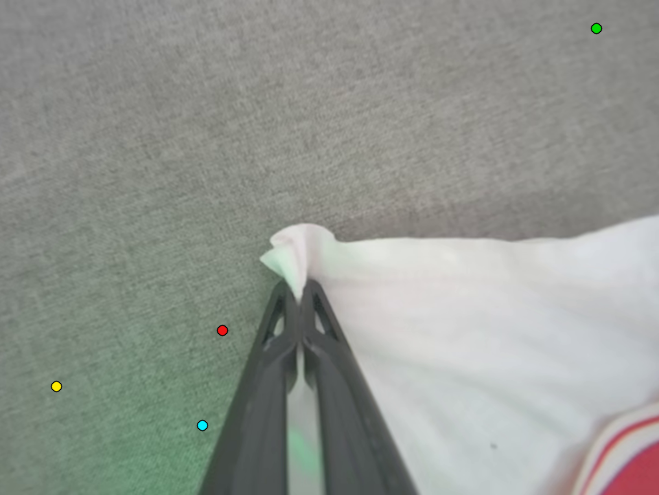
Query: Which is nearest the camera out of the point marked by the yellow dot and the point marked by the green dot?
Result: The point marked by the yellow dot.
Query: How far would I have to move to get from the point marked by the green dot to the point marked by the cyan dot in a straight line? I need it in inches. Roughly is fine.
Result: Approx. 8 in.
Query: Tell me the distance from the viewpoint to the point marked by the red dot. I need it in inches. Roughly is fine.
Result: Approx. 4 in.
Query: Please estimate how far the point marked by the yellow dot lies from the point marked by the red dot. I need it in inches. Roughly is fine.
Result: Approx. 2 in.
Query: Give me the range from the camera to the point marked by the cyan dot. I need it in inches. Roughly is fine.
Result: Approx. 4 in.
